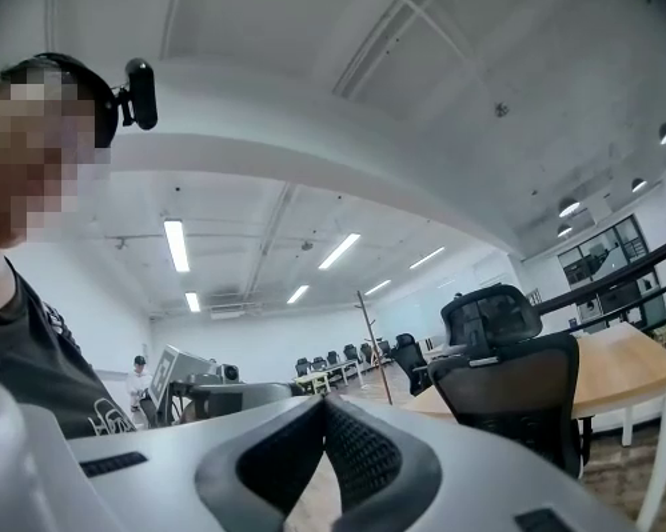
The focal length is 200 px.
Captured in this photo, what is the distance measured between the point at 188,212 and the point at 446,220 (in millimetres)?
3417

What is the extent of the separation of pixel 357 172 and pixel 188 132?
3.163ft

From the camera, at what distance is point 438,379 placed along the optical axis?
658 mm

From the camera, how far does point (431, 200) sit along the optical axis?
1762mm

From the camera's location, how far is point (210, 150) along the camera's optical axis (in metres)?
0.84

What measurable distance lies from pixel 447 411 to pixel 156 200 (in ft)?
11.86

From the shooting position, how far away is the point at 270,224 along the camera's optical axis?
10.906ft

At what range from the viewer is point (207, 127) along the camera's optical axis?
0.79m

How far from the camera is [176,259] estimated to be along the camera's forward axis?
7.983 ft

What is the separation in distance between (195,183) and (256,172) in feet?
6.11

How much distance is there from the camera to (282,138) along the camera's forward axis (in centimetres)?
101.4

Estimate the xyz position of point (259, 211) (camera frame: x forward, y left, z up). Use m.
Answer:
(3.074, 1.151, 0.884)

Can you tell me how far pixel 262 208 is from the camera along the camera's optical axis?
3037 mm

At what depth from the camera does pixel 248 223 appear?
126.90 inches

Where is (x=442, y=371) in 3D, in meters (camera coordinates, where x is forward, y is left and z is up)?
(0.632, -0.411, -0.380)

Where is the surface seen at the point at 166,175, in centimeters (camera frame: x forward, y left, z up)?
(195.5, 199.1, 116.5)
